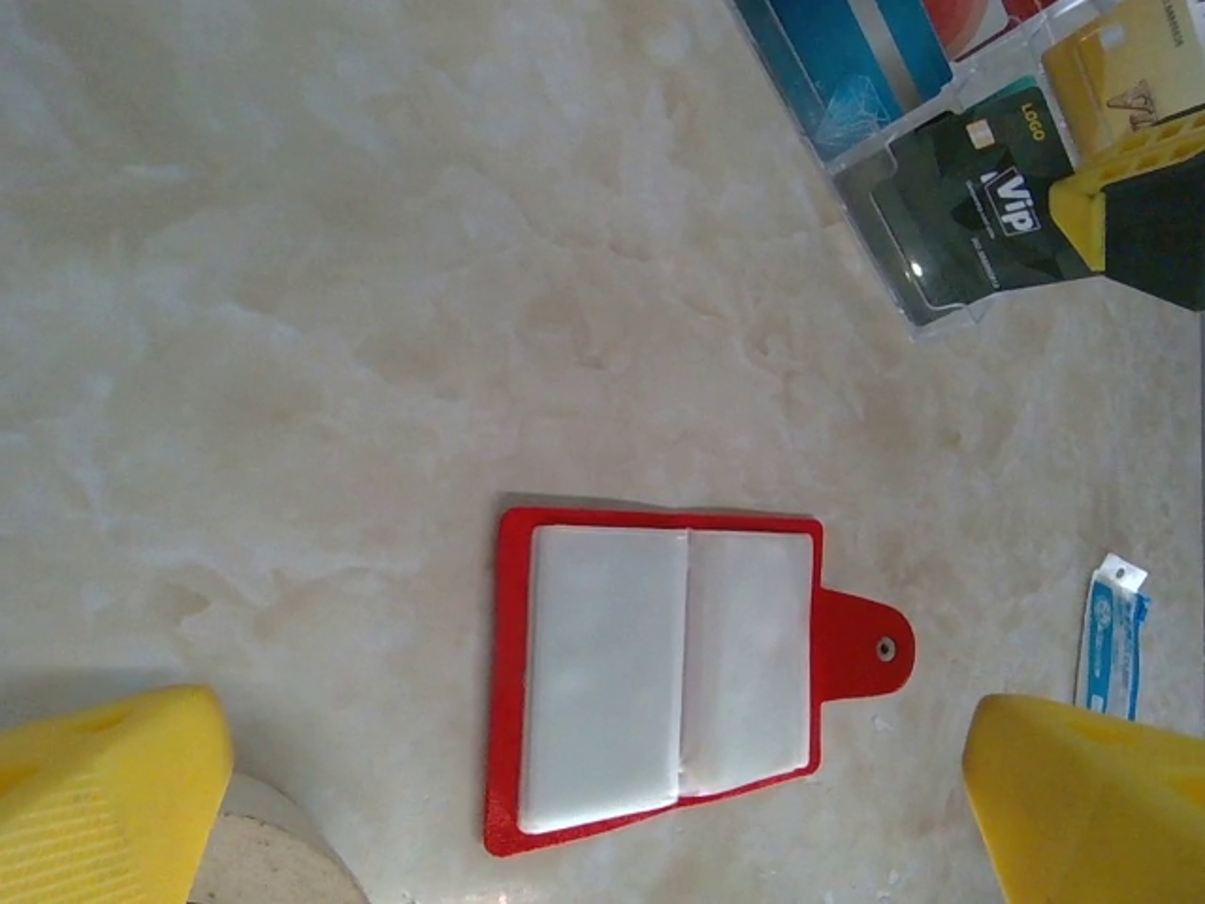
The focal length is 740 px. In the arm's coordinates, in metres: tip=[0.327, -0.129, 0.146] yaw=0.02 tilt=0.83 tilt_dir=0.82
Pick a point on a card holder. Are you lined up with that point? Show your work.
Card holder: at (659, 669)
Spot straight below the gripper: (300, 623)
Offset right in the picture ≈ 0.118 m
Offset up in the picture ≈ -0.021 m
Picture right, in the arm's axes = (cos(yaw), sin(yaw)) = (cos(0.02), sin(0.02)) = (1.000, 0.020)
Picture up, in the arm's axes = (-sin(yaw), cos(yaw)) = (-0.020, 1.000)
Move = offset right × picture right + offset up × picture up = 0.118 × (1.000, 0.020) + (-0.021) × (-0.020, 1.000) = (0.118, -0.019) m
Target = tip + move = (0.327, -0.129) + (0.118, -0.019) = (0.445, -0.148) m
Distance to move = √(0.118² + (-0.019)²) = 0.120 m
Lined up (within 0.02 m)? 0.120 ≥ 0.02, so no
